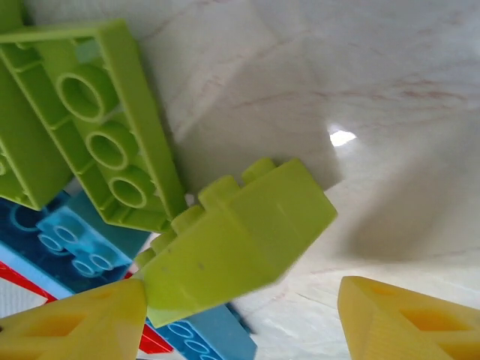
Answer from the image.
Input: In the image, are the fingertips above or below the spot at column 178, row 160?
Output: The fingertips appear below the spot at column 178, row 160 in the image.
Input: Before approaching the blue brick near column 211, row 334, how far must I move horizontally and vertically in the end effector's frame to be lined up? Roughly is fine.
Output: You'd move 1 centimeter to the left and 5 centimeters down.
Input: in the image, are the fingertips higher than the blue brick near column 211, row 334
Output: Yes.
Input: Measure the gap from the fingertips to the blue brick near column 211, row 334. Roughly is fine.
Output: Around 5 centimeters to the blue brick near column 211, row 334.
